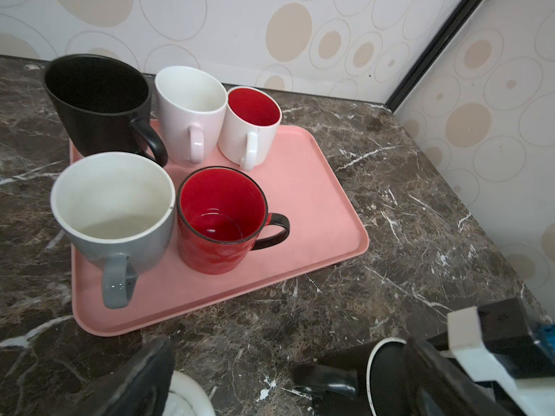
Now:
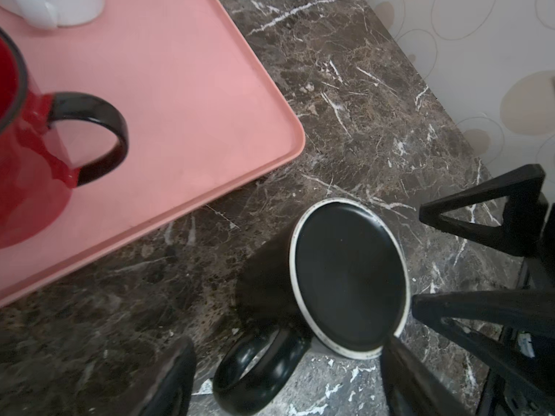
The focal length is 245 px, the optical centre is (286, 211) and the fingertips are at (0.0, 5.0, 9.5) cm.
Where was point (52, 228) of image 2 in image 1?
[234, 269]
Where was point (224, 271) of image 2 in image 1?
[311, 318]
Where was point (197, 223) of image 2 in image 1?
[298, 283]
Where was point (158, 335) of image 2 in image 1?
[273, 346]
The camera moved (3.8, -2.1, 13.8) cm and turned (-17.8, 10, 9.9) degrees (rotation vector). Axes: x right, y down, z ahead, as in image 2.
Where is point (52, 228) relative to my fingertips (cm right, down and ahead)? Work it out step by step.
In image 1: (234, 269)
Lens distortion: small
Without the rotation = (234, 269) rotated by (17.8, -10, -9.9) degrees = (194, 205)
Parallax in x = 194 - 52 = 142 px
Pixels from centre = 194 - 286 = -92 px
Depth = (focal length × move right - pixels from centre × move ahead) / parallax = (245 × 3.8 - (-92) × 13.8) / 142 = (931 - (-1269.6)) / 142 = 2200.6 / 142 = 15.5 cm
Right of the camera = (x - centre x) × depth / focal length = (52 - 286) × 15.5 / 245 = -14.8 cm
Down from the camera = (y - centre y) × depth / focal length = (228 - 211) × 15.5 / 245 = 1.1 cm
Offset = (right, down, depth) - fingertips = (-14.8, 1.1, 15.5) - (0.0, 5.0, 9.5) = (-14.8, -3.9, 6.0) cm
Would closing now pinch that exact spot? no
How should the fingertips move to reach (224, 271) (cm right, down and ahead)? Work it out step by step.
In image 1: (311, 318)
Lens distortion: small
Without the rotation = (311, 318) rotated by (17.8, -10, -9.9) degrees = (278, 234)
Parallax in x = 278 - 224 = 54 px
Pixels from centre = 278 - 286 = -8 px
Depth = (focal length × move right - pixels from centre × move ahead) / parallax = (245 × 3.8 - (-8) × 13.8) / 54 = (931 - (-110.4)) / 54 = 1041.4 / 54 = 19.3 cm
Right of the camera ≈ -4.9 cm
Down from the camera ≈ 4.4 cm
Offset = (right, down, depth) - fingertips = (-4.9, 4.4, 19.3) - (0.0, 5.0, 9.5) = (-4.9, -0.6, 9.8) cm
Would closing now pinch that exact spot? no
